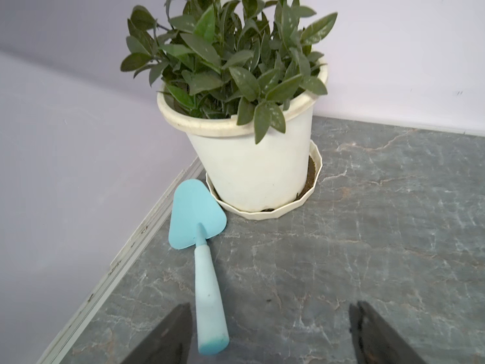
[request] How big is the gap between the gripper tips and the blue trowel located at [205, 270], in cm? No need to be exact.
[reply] Distance is 15 centimeters.
